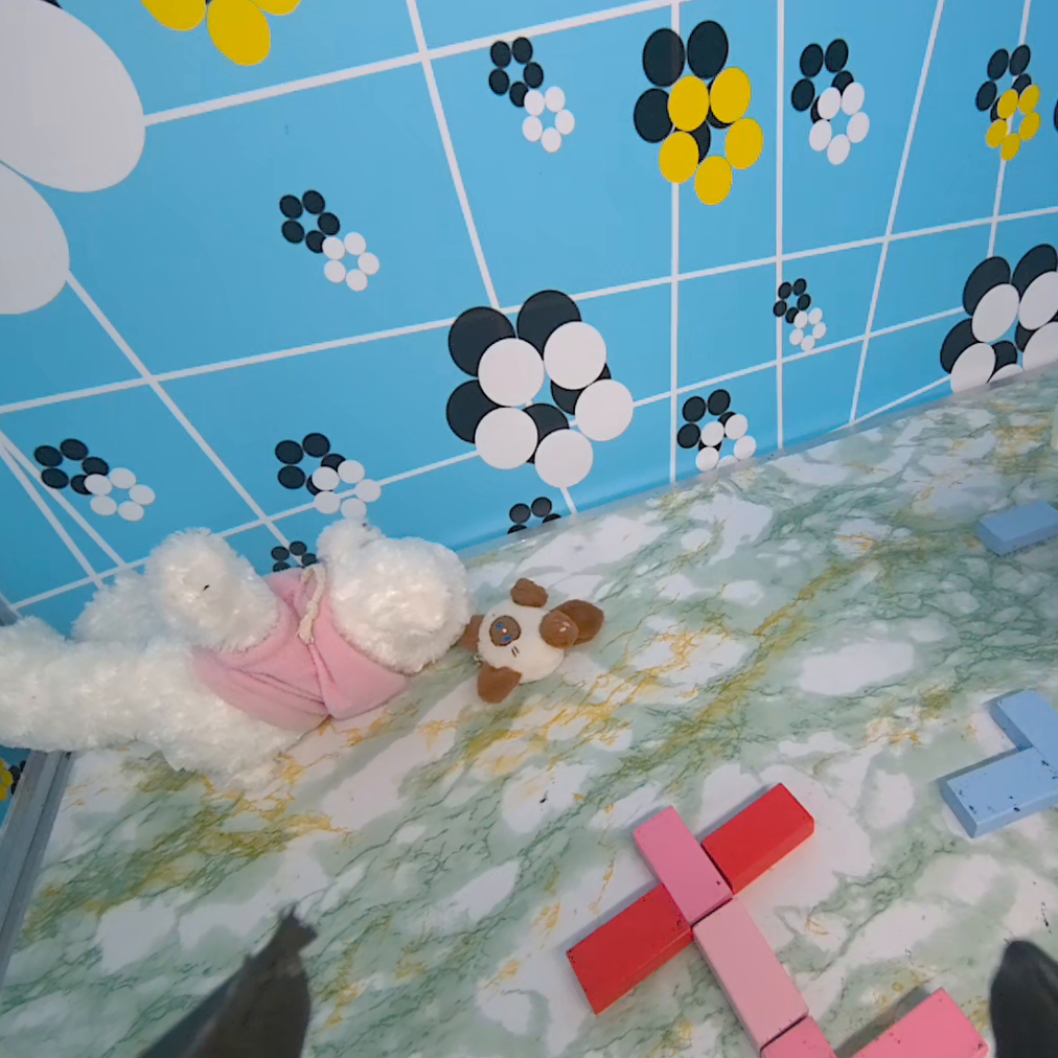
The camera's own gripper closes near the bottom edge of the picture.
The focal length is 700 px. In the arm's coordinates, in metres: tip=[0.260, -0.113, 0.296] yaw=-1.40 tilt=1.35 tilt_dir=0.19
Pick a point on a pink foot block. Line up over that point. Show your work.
Pink foot block: at (926, 1051)
Where the gripper would land: below the image
Gap right in the image ≈ 0.106 m
Gap up in the image ≈ 0.077 m
Image right, in the arm's axes = (cos(yaw), sin(yaw)) = (cos(-1.40), sin(-1.40)) = (0.170, -0.985)
Image up, in the arm's axes = (-sin(yaw), cos(yaw)) = (0.985, 0.170)
Move = gap right × image right + gap up × image up = 0.106 × (0.170, -0.985) + 0.077 × (0.985, 0.170) = (0.094, -0.091) m
New position = tip + move = (0.260, -0.113) + (0.094, -0.091) = (0.354, -0.204) m
Distance to move = √(0.094² + (-0.091)²) = 0.131 m
Lined up before the move (within 0.02 m)? 0.131 ≥ 0.02, so no
